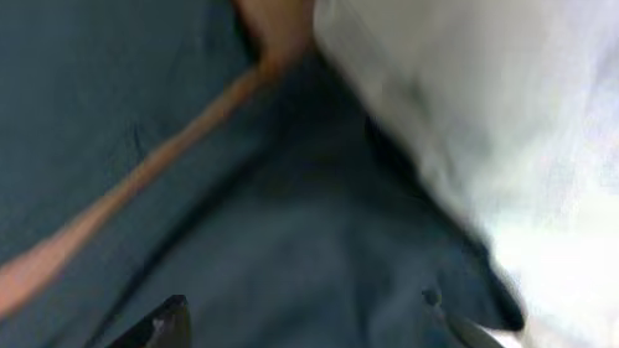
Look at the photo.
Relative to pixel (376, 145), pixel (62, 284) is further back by six centimetres.
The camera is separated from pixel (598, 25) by ten centimetres.
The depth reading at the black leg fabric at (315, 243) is sixteen centimetres.
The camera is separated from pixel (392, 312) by sixteen centimetres.
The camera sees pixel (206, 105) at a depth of seventeen centimetres.
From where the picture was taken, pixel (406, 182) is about fifteen centimetres away.
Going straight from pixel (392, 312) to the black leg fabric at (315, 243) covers four centimetres.
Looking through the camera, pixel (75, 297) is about twenty-one centimetres away.
